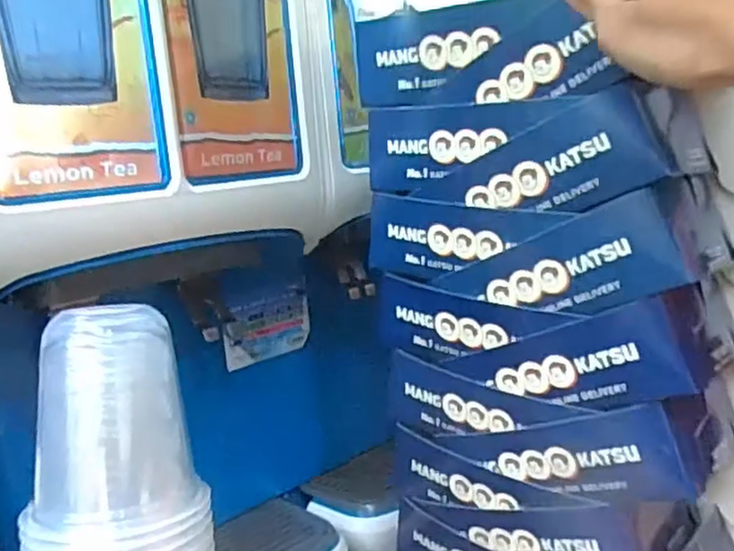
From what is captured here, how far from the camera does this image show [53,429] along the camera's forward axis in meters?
0.319

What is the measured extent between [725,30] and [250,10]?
1.114 feet

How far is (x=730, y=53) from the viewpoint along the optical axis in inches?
10.34

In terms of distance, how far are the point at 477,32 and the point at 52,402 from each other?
319 millimetres

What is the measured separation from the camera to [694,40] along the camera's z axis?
27.5 cm

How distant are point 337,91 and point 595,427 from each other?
0.322 meters

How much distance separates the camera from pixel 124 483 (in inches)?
12.90

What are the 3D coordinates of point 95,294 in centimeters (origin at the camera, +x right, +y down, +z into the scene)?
(-19.7, 1.4, 48.6)

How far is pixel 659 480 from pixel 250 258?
368 millimetres

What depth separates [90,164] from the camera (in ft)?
1.352

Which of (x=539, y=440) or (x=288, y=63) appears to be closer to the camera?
(x=539, y=440)

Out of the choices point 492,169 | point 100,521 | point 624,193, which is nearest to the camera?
point 100,521

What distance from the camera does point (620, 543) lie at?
432 millimetres

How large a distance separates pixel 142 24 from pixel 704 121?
0.371m

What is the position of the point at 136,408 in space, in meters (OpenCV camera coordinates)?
(-0.114, 0.066, 0.333)

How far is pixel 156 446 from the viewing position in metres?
0.339

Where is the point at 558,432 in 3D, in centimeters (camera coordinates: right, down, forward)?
(12.3, 10.1, 44.3)

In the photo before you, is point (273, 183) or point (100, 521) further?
point (273, 183)

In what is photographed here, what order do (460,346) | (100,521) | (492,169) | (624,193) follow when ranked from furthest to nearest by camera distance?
(460,346)
(492,169)
(624,193)
(100,521)

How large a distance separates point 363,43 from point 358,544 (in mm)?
434

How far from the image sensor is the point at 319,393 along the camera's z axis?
68.0 centimetres

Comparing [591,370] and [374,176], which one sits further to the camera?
[374,176]

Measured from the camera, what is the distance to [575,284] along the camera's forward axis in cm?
41.7
